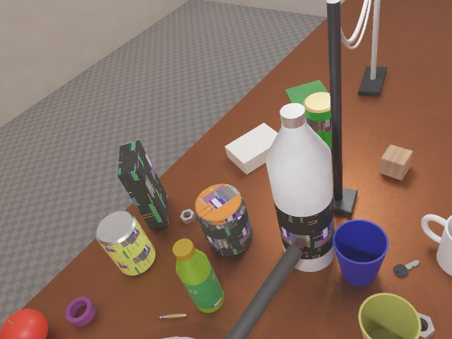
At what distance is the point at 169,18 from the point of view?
12.559ft

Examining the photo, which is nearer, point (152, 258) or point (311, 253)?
point (311, 253)

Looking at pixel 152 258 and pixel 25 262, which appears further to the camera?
pixel 25 262

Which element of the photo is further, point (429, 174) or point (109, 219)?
point (429, 174)

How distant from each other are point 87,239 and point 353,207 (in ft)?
5.492

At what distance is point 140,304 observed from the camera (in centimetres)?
69.0

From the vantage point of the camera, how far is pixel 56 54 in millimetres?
3197

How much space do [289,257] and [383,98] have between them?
1.868ft

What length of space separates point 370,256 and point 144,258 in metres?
0.393

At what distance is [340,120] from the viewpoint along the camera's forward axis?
1.969 feet

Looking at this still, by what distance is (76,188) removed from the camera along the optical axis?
2364mm

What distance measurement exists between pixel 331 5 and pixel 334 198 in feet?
1.217

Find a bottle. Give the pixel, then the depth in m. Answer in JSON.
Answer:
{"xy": [198, 276], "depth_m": 0.574}

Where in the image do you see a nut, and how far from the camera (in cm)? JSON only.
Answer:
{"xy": [188, 219], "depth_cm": 78.4}

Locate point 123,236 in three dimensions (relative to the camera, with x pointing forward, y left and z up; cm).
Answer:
(66.1, 17.3, -11.4)

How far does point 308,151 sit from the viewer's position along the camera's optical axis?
49.1 centimetres

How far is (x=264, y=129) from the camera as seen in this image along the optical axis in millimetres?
890

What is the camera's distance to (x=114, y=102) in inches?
116.47

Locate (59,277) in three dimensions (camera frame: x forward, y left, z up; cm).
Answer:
(76.9, 32.7, -21.3)
